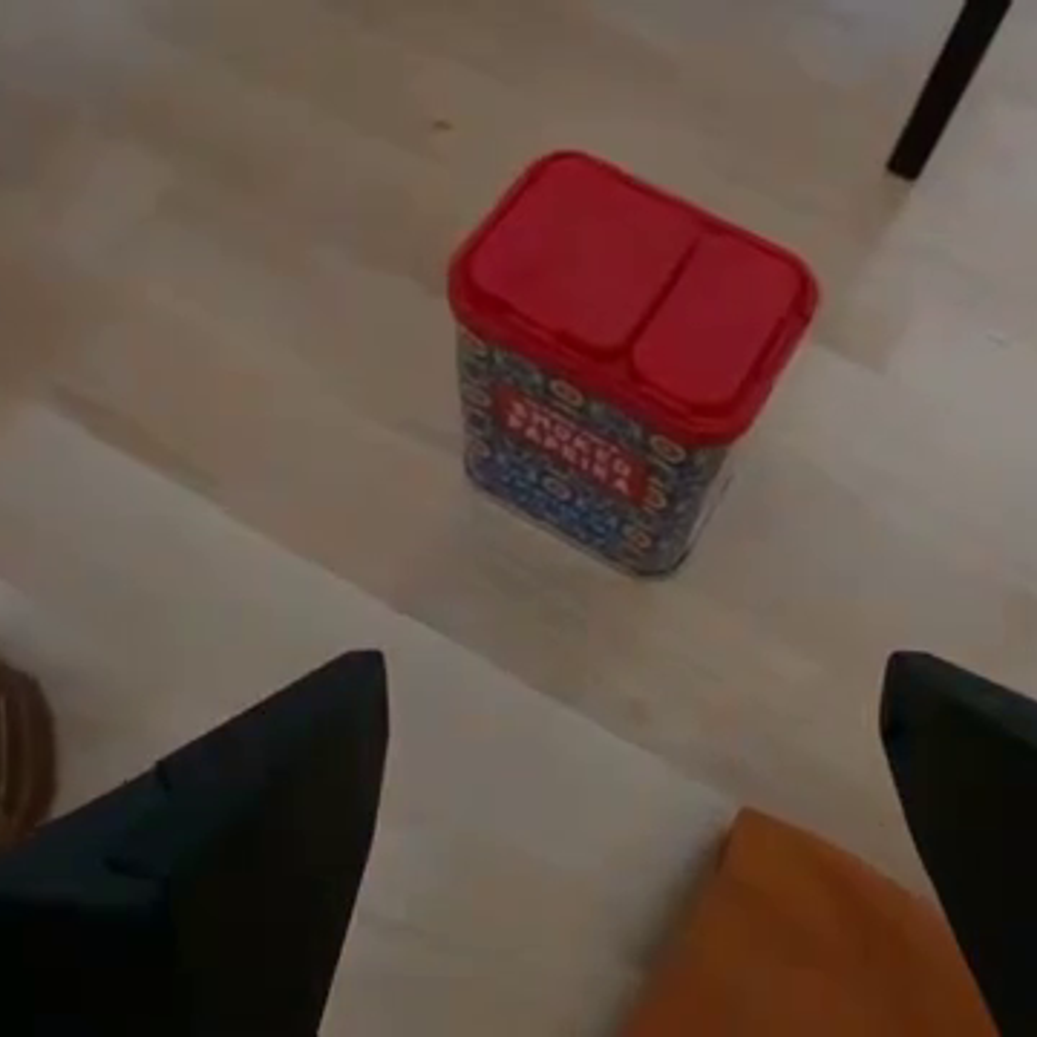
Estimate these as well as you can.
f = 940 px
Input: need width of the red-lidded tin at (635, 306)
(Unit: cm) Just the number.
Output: 6.5
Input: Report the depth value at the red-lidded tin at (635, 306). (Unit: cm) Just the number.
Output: 18.1
